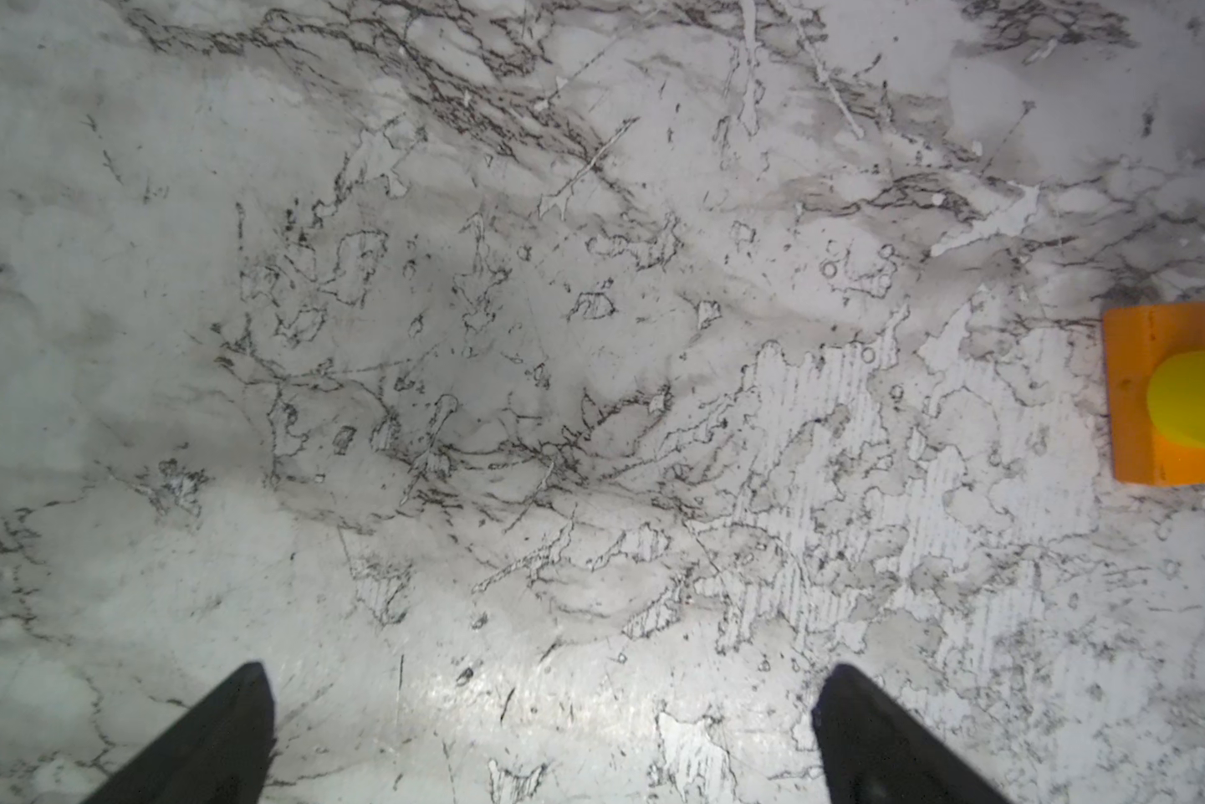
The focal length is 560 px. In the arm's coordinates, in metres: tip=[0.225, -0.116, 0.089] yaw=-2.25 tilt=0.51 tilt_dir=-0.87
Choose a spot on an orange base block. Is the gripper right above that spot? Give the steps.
Orange base block: at (1147, 333)
Where the gripper would land: (508, 556)
Offset right in the image: about 0.216 m
Offset up in the image: about 0.069 m
Image right, in the arm's axes = (cos(yaw), sin(yaw)) = (cos(-2.25), sin(-2.25)) = (-0.628, -0.778)
Image up, in the arm's axes = (-sin(yaw), cos(yaw)) = (0.778, -0.628)
Move = offset right * image right + offset up * image up = 0.216 * (-0.628, -0.778) + 0.069 * (0.778, -0.628) = (-0.082, -0.211) m
Goal = tip + move = (0.225, -0.116) + (-0.082, -0.211) = (0.143, -0.327) m
Distance to move = sqrt((-0.082)^2 + (-0.211)^2) = 0.226 m
Lined up (within 0.02 m)? 0.226 >= 0.02, so no
